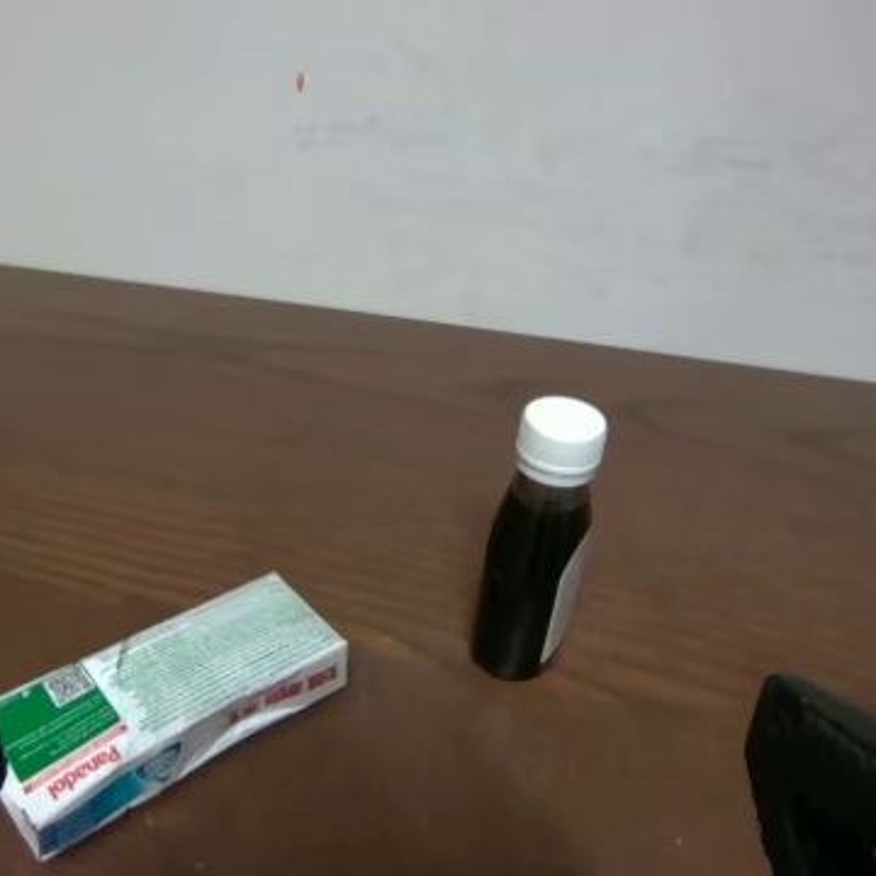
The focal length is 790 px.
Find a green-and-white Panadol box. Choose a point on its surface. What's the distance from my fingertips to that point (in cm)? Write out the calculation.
Where the fingertips would meet: pixel (348, 719), depth: about 9.5 cm
Green-and-white Panadol box: pixel (120, 721), depth: about 25.5 cm
Forward = object depth - fingertip depth = 25.5 - 9.5 = 16.0 cm
Right of the fingertips: about -7.6 cm
Down from the fingertips: about 5.8 cm
Total distance = sqrt(forward^2 + right^2 + down^2) = sqrt(16.0^2 + (-7.6)^2 + 5.8^2) = 18.6 cm
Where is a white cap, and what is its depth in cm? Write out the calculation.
Pixel: (563, 422)
Edges: (552, 486), (569, 400)
Apparent size = sqrt((569 - 552)^2 + (486 - 400)^2) = 88 px
Physical size: about 3.1 cm
Distance = focal length * physical size / apparent size = 790 * 3.1 / 88 = 27.8 cm
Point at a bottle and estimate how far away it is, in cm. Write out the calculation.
Pixel: (536, 546)
Edges: (493, 528), (586, 549)
Apparent size = sqrt((586 - 493)^2 + (549 - 528)^2) = 95 px
Physical size: about 3.5 cm
Distance = focal length * physical size / apparent size = 790 * 3.5 / 95 = 29.1 cm
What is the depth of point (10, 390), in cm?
50.3
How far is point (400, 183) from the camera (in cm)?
57.1
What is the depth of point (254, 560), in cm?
37.5
